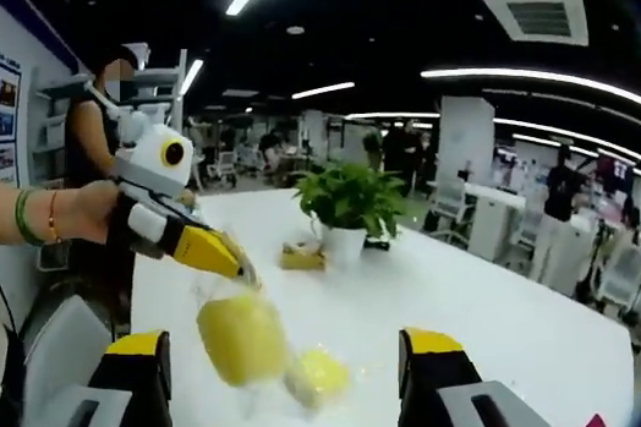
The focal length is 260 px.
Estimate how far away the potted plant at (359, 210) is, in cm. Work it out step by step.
Real size ~ 24.7 cm
Edges: (334, 164), (374, 236)
Apparent size = sqrt((374 - 334)**2 + (236 - 164)**2) = 82 px
Depth = focal length * real size / apparent size = 260 * 24.7 / 82 = 78.3 cm
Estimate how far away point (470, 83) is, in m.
3.618
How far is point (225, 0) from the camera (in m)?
2.015
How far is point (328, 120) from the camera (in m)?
5.104
